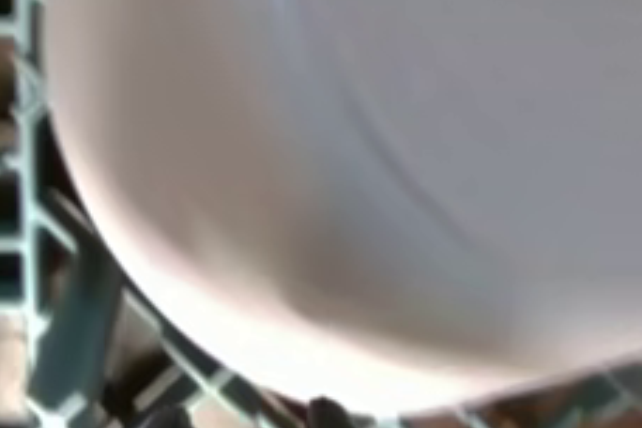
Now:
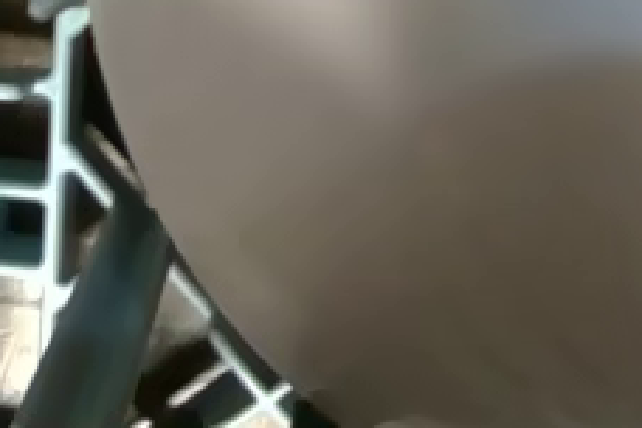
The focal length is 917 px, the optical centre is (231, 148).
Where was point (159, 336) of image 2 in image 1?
[119, 351]
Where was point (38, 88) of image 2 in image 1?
[9, 163]
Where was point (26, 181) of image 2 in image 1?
[6, 235]
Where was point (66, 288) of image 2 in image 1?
[44, 317]
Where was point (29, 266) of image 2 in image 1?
[14, 303]
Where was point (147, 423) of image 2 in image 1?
[118, 425]
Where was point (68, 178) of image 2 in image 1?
[39, 230]
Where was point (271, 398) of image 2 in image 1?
[215, 386]
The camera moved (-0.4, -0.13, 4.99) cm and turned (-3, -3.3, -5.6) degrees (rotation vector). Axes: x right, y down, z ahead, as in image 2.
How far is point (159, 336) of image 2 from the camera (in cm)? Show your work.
In image 1: (119, 351)
Lens distortion: small
Without the rotation = (119, 351) rotated by (3, 3.3, 5.6) degrees = (156, 291)
Disparity in y = 291 - 336 = -45 px
Pixels from centre = 291 - 148 = 143 px
Depth = (focal length * move down - pixels from centre * move ahead) / disparity = (917 * (-0.13) - 143 * 4.99) / (-45) = (-119.21 - 713.57) / (-45) = -832.78 / (-45) = 18.5 cm
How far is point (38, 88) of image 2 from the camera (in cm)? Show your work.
In image 1: (9, 163)
Lens distortion: small
Without the rotation = (9, 163) rotated by (3, 3.3, 5.6) degrees = (66, 96)
Disparity in x = 66 - 38 = 28 px
Pixels from centre = 66 - 231 = -165 px
Depth = (focal length * move right - pixels from centre * move ahead) / disparity = (917 * (-0.4) - (-165) * 4.99) / 28 = (-366.8 - (-823.35)) / 28 = 456.55 / 28 = 16.3 cm
